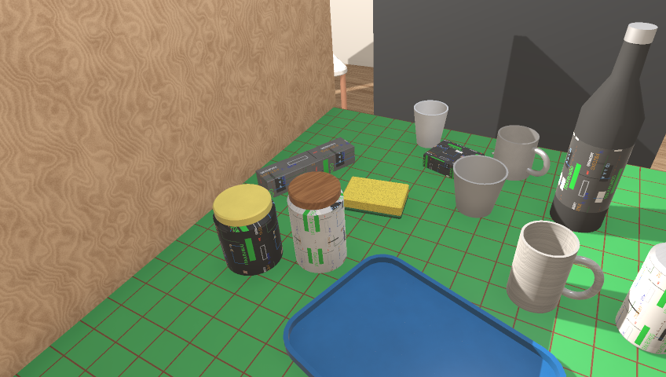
How much distance lies between point <655, 65> and the box near <305, 162>, point to point?
[A] 16 cm [B] 7 cm [C] 78 cm [D] 36 cm
C
How much distance lies between the jar near <317, 221> and the cup near <477, 194>, point to point?
[A] 27 cm [B] 13 cm [C] 56 cm
A
How much distance lies between the mug near <547, 272> and point <477, 60>, point to point?
[A] 159 cm [B] 74 cm
B
